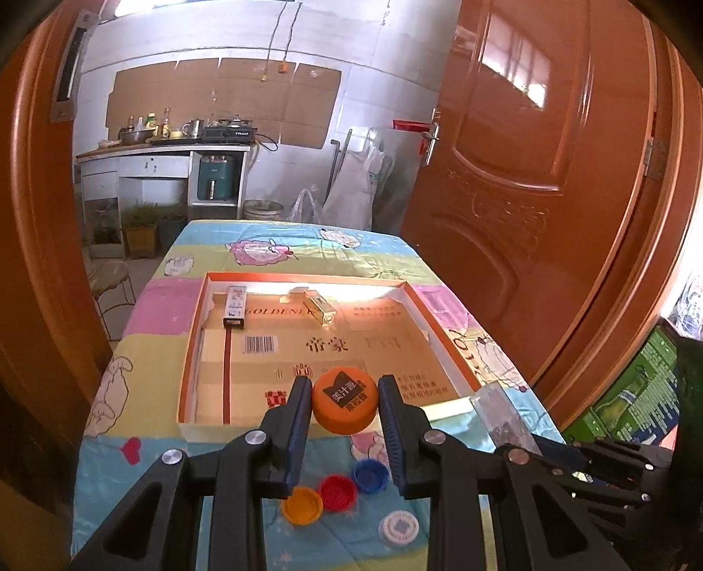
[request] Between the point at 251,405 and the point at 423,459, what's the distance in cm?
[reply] 20 centimetres
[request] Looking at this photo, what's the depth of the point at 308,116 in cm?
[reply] 179 centimetres
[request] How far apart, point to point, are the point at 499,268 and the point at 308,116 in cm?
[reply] 177 centimetres
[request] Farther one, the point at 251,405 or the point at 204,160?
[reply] The point at 204,160
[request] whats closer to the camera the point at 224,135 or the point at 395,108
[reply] The point at 224,135
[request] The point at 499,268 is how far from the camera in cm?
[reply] 70 centimetres
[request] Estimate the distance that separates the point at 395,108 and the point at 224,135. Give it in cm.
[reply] 134 centimetres
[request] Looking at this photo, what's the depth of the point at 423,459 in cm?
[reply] 7 centimetres
